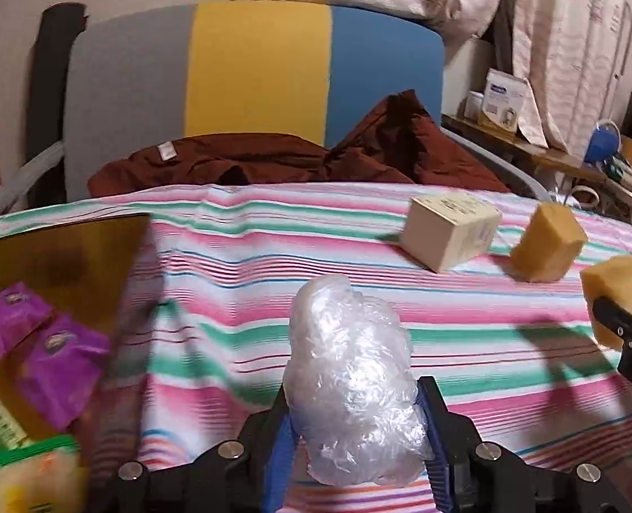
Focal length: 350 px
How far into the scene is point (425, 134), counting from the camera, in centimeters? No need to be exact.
74 centimeters.
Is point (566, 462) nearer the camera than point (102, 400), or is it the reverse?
Point (102, 400).
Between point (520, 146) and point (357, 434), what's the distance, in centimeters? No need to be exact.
112 centimeters.
